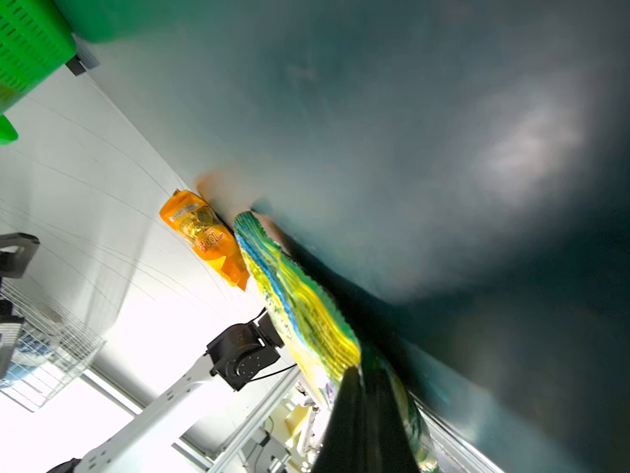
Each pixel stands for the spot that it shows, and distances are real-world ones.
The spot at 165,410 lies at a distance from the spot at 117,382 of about 15.9 in.
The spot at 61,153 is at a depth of 27.3 in.
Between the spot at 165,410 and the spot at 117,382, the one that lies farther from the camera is the spot at 117,382.
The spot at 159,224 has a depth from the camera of 30.0 in.
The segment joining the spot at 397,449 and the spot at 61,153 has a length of 33.9 in.
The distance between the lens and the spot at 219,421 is 33.6 in.
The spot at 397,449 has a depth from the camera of 2.5 in.
